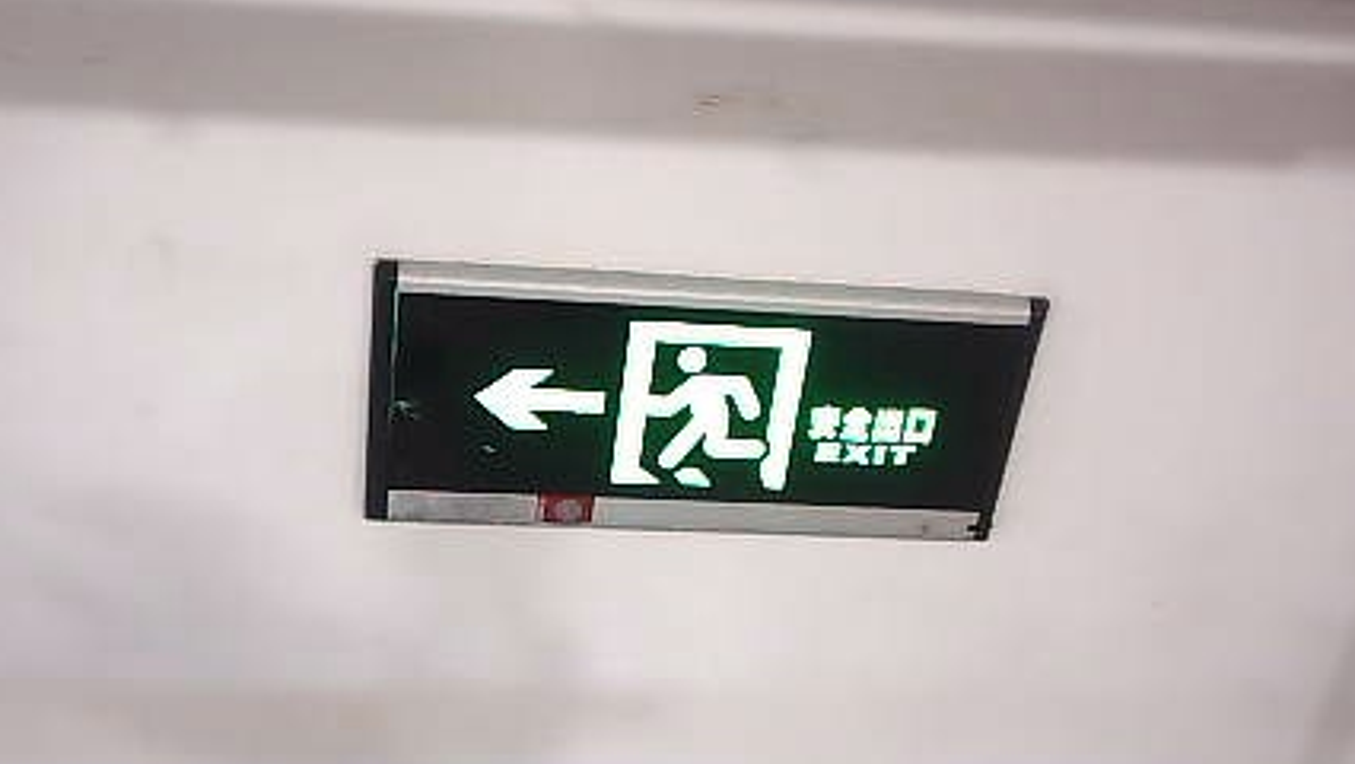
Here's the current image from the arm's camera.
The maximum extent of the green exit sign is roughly 14.4 inches.
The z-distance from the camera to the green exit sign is 31.5 inches.
